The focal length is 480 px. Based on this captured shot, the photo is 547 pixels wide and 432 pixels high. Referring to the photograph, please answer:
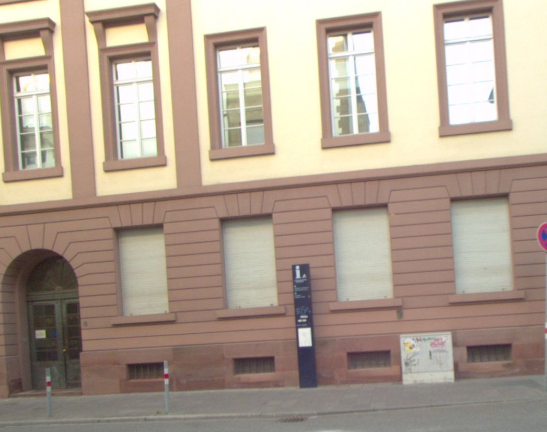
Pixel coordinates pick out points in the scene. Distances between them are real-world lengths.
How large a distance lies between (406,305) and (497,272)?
2168 millimetres

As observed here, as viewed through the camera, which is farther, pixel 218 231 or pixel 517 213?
pixel 218 231

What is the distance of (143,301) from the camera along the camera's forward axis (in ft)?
40.4

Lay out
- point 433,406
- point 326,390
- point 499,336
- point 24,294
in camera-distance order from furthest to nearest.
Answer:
point 24,294, point 326,390, point 499,336, point 433,406

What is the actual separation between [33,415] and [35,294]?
4563 millimetres

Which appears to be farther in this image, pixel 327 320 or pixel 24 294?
pixel 24 294

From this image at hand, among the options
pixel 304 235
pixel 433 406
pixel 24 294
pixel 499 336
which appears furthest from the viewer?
pixel 24 294

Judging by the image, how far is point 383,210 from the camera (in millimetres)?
10937

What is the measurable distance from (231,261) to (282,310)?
1.79m

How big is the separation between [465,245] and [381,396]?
12.9 feet

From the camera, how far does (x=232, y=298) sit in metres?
11.6

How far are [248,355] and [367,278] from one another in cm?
332

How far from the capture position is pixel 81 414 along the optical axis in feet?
33.9

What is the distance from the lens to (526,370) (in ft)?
30.1

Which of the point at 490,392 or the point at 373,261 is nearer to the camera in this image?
the point at 490,392

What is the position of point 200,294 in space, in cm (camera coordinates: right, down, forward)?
(-166, 187, 1164)

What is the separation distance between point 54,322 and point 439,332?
32.5ft

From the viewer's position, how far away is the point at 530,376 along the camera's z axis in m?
9.12

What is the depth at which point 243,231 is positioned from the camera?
11.9 metres

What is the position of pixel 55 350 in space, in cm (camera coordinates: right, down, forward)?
(-624, 397, 1470)

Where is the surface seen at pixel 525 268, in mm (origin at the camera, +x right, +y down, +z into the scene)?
(5518, 1034, 9643)

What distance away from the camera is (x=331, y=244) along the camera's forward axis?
10964 mm

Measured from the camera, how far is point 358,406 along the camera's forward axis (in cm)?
853
